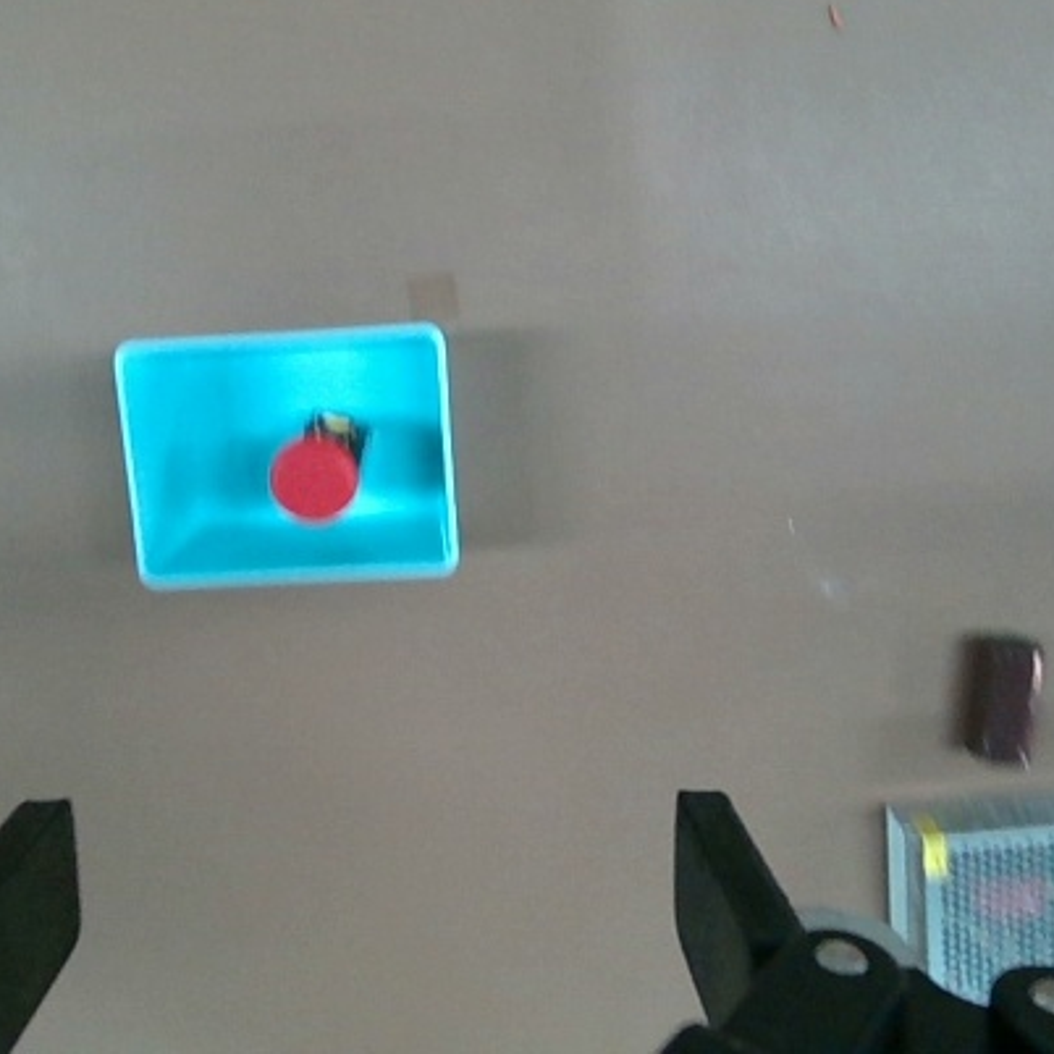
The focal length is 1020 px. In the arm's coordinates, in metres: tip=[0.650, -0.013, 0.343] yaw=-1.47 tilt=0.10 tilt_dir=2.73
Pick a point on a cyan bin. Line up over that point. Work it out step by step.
Cyan bin: at (287, 562)
Where the gripper would land: (453, 466)
Gap right in the picture ≈ -0.078 m
Gap up in the picture ≈ -0.046 m
Picture right, in the arm's axes = (cos(yaw), sin(yaw)) = (cos(-1.47), sin(-1.47)) = (0.101, -0.995)
Picture up, in the arm's axes = (-sin(yaw), cos(yaw)) = (0.995, 0.101)
Move = gap right · picture right + gap up · picture up = -0.078 · (0.101, -0.995) + (-0.046) · (0.995, 0.101) = (-0.054, 0.073) m
New position = tip + move = (0.650, -0.013) + (-0.054, 0.073) = (0.596, 0.060) m
Length of the move = √((-0.054)² + 0.073²) = 0.091 m
Already lined up (within 0.02 m)? 0.091 ≥ 0.02, so no
